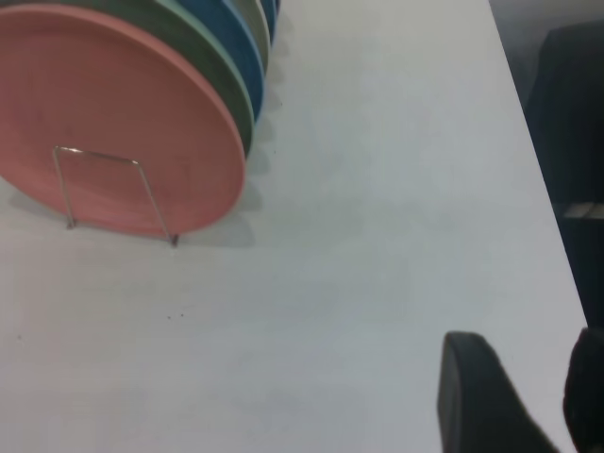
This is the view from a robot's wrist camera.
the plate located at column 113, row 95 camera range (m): 0.369
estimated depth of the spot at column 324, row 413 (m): 0.411
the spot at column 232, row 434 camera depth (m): 0.398
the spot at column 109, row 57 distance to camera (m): 0.341
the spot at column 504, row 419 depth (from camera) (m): 0.091
